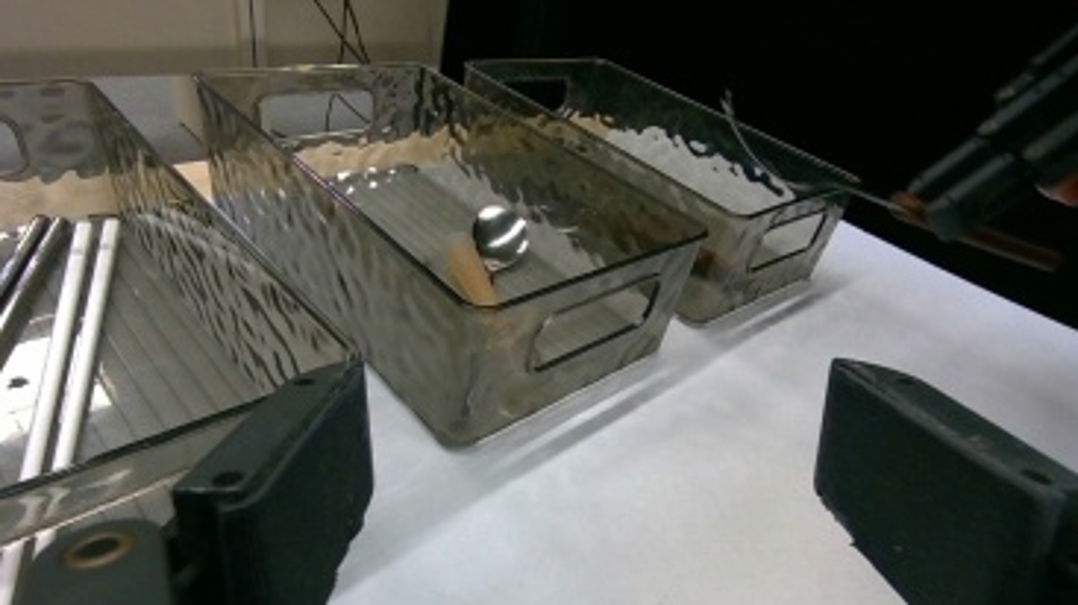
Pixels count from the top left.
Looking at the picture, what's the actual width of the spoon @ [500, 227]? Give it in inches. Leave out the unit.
1.3
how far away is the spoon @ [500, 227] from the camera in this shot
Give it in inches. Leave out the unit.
14.9
